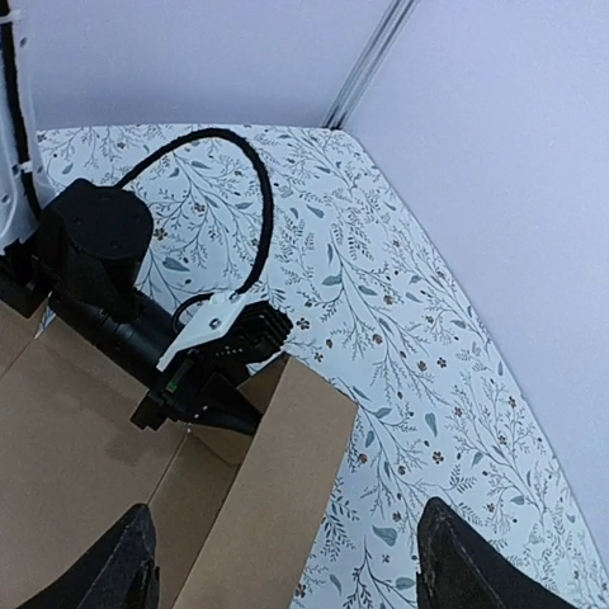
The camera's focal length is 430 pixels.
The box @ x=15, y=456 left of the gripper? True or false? True
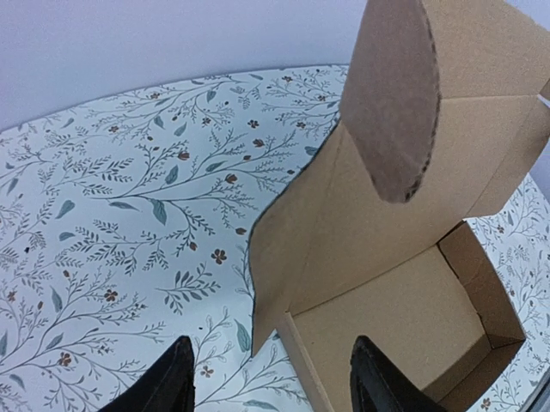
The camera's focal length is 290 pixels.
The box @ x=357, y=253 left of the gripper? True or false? False
